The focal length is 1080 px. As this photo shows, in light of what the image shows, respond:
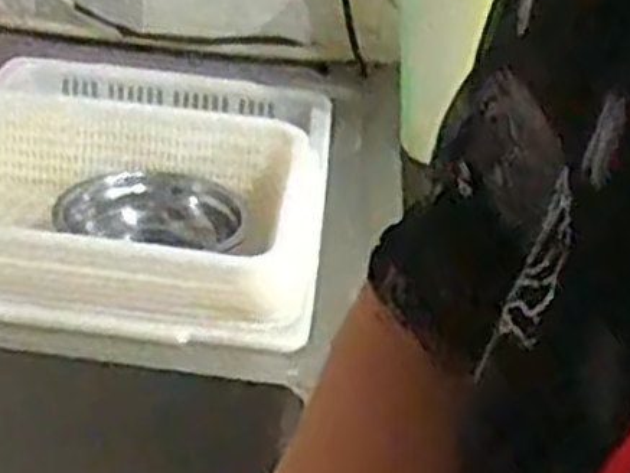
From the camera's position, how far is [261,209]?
1.016m

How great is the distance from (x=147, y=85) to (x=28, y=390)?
544mm

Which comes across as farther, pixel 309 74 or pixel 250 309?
pixel 309 74

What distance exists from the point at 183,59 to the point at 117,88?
0.114 m

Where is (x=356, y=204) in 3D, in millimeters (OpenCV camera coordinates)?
(48, -38, 1253)

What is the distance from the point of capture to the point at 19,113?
1.090 metres

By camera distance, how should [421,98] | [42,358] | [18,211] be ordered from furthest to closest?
[421,98], [18,211], [42,358]

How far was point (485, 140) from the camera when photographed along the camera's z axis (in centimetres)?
35.1

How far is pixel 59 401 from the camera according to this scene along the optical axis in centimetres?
85.5

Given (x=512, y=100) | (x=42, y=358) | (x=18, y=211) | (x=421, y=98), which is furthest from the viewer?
(x=421, y=98)

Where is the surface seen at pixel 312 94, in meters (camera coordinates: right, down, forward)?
(-0.004, -0.175, 1.323)

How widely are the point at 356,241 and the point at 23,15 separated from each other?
1.826ft

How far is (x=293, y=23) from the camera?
1386 mm

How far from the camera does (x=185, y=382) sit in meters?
0.845

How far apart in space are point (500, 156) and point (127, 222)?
76.2 centimetres

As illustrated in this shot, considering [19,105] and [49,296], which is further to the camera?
[19,105]

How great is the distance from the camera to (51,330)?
0.862 m

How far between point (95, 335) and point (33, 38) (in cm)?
65.1

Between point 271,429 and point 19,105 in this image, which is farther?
point 19,105

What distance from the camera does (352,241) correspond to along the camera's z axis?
3.977ft

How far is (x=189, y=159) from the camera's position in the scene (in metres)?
1.093

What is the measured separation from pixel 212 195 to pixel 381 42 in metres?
0.421

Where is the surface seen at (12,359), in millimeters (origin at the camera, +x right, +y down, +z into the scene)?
(-241, 98, 854)
